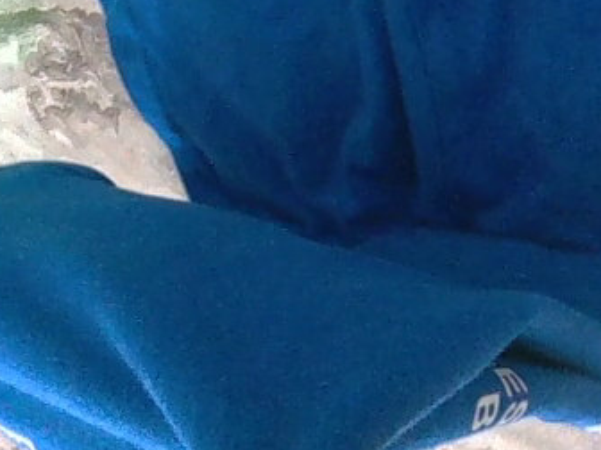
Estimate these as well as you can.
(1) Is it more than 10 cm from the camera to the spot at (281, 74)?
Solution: yes
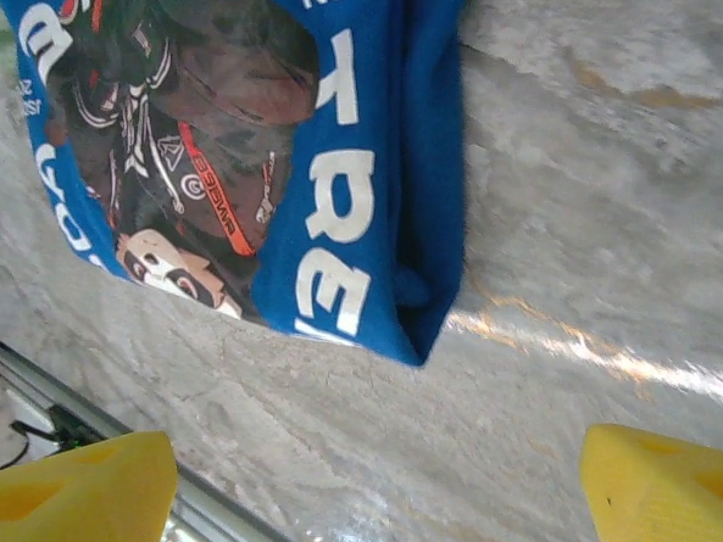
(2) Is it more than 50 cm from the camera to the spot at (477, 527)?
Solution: no
